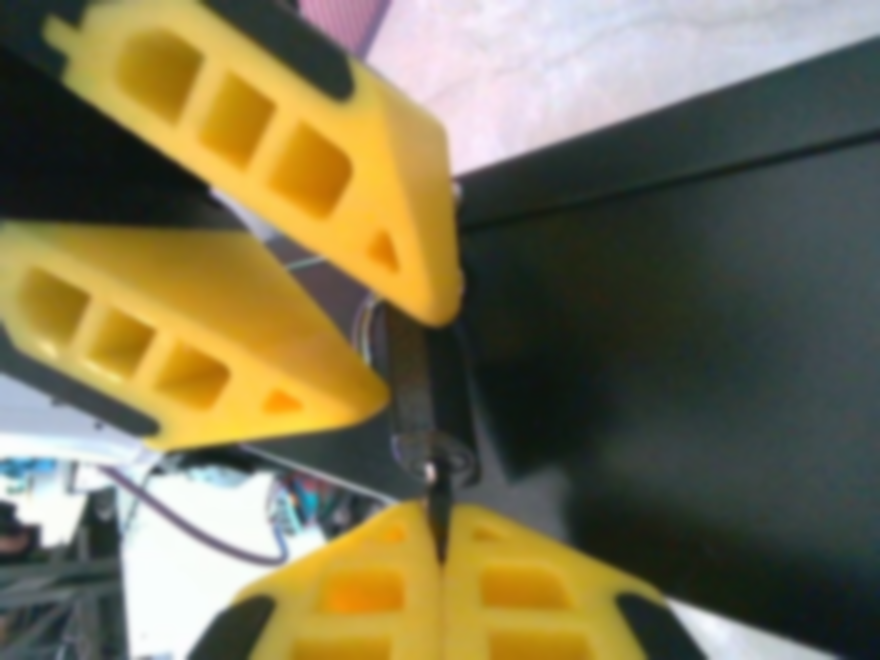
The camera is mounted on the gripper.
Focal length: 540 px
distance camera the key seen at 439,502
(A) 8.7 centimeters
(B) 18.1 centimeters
(A) 8.7 centimeters
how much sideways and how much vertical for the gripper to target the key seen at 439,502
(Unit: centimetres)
Left: 0.1 centimeters / up: 0.9 centimeters.
